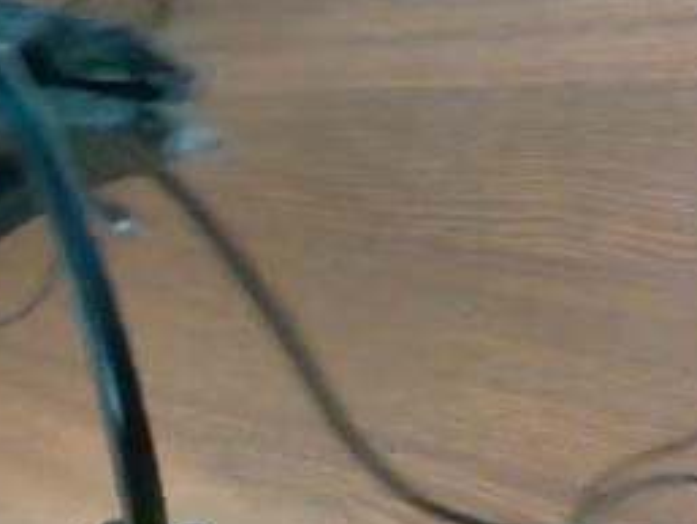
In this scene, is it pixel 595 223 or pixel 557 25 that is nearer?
pixel 595 223

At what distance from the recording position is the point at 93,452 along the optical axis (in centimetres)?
60.2

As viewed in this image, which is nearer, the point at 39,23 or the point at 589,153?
the point at 39,23

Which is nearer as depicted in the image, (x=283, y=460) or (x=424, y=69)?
(x=283, y=460)

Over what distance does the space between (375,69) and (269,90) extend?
0.288 ft

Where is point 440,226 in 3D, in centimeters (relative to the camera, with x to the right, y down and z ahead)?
(5.1, -2.1, 54.2)

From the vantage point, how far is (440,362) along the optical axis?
0.506 metres

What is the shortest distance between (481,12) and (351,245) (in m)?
0.174

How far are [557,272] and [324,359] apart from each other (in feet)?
0.465

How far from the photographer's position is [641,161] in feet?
1.642

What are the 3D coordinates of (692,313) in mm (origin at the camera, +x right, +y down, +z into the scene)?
(159, 24, 457)

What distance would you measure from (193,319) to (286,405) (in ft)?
0.342

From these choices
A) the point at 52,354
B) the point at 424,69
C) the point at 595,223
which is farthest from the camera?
the point at 52,354

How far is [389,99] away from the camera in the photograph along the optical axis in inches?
23.67

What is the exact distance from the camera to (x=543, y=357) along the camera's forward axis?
0.482 m

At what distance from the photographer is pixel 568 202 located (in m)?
0.511

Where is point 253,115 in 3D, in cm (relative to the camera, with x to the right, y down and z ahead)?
(-7.2, -11.0, 65.8)

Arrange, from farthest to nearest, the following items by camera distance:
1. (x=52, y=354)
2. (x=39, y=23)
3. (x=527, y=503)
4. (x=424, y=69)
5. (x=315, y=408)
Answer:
1. (x=52, y=354)
2. (x=424, y=69)
3. (x=315, y=408)
4. (x=527, y=503)
5. (x=39, y=23)

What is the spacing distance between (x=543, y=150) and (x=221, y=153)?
0.241 m

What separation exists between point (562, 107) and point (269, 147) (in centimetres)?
20.3

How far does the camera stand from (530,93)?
551mm

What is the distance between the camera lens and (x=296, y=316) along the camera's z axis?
56.5cm

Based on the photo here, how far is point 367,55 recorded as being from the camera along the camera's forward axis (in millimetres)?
627
